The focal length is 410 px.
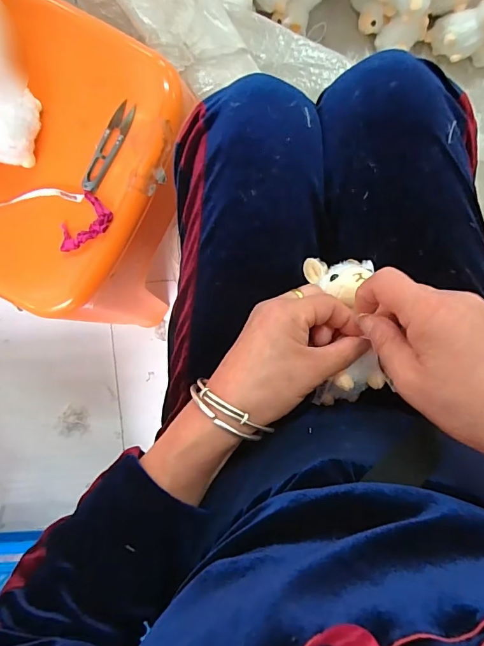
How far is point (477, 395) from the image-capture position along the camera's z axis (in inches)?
8.78

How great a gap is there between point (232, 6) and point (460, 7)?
1.198ft

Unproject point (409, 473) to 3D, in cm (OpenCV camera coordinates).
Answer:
(11.8, 10.6, 28.5)

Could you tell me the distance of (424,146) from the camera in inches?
11.67

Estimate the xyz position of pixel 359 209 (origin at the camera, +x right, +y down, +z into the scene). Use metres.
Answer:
(0.094, -0.091, 0.325)

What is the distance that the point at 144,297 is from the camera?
1.996 ft

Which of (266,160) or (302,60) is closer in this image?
(266,160)

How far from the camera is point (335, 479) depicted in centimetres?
28.6

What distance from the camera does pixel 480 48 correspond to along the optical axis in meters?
0.66

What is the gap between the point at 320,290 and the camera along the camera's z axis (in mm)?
325

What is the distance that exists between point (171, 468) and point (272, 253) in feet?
0.58

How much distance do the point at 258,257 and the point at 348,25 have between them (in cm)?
62.7

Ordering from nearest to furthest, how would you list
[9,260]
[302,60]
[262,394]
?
[262,394]
[9,260]
[302,60]

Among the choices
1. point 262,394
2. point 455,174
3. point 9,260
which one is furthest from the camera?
point 9,260

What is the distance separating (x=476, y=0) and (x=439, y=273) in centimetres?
62.5

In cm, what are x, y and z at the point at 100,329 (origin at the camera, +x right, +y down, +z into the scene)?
(-27.9, 1.3, 80.2)

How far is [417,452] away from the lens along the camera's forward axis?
0.30 metres

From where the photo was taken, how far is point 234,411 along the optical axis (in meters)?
0.27

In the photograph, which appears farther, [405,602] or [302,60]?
[302,60]

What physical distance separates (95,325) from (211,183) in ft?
1.85

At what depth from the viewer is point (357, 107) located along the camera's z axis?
0.30 metres

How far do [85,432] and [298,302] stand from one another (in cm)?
68.7

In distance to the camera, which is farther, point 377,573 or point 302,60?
point 302,60
